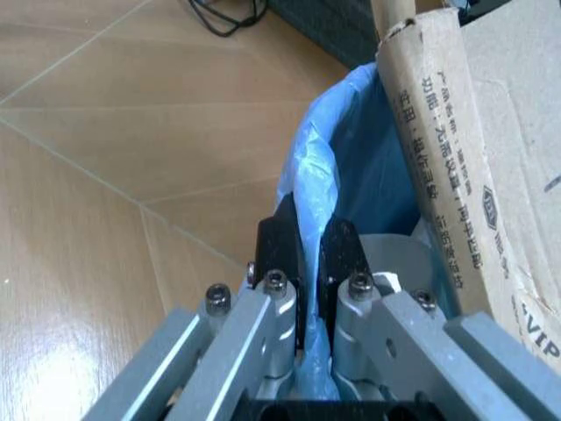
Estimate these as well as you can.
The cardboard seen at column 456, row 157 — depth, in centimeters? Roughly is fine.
9 cm
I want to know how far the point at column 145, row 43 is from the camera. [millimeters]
504 mm
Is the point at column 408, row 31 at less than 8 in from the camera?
yep
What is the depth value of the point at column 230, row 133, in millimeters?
486 mm
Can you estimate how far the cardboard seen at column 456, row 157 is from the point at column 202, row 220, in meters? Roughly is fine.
0.34 m
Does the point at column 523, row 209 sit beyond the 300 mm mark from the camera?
nope
